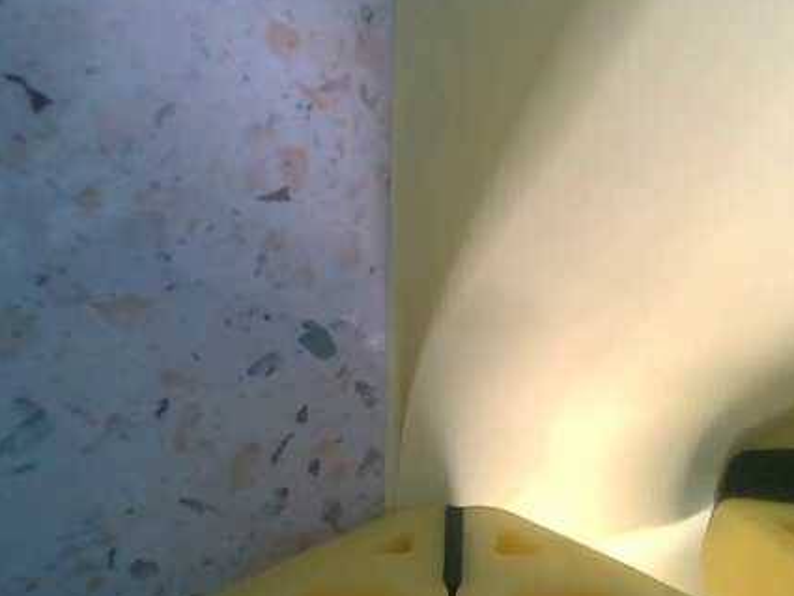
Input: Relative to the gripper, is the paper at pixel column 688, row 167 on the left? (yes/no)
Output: no
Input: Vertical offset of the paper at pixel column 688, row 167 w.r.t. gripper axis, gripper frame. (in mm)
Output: up: 40 millimetres
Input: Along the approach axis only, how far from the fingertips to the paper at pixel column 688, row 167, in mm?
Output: 31 millimetres
